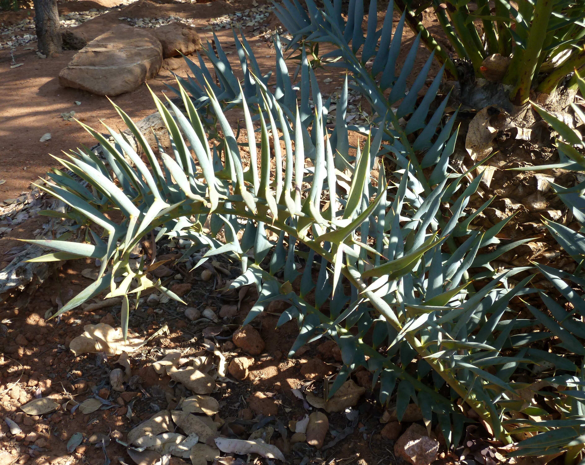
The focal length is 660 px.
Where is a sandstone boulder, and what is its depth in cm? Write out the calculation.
Pixel: (114, 62)
Edges: (59, 82), (161, 45)
Apparent size = √((161 - 59)² + (82 - 45)²) = 109 px
True size ≈ 49.4 cm
Distance from the camera = focal length · true size / apparent size = 660 · 49.4 / 109 = 299.1 cm
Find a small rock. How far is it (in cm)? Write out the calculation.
Pixel: (177, 39)
Edges: (152, 33), (201, 43)
Apparent size = √((201 - 152)² + (43 - 33)²) = 50 px
True size ≈ 25.3 cm
Distance from the camera = focal length · true size / apparent size = 660 · 25.3 / 50 = 334.0 cm
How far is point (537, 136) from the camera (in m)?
1.50
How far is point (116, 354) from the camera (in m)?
1.64
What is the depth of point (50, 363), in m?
1.61
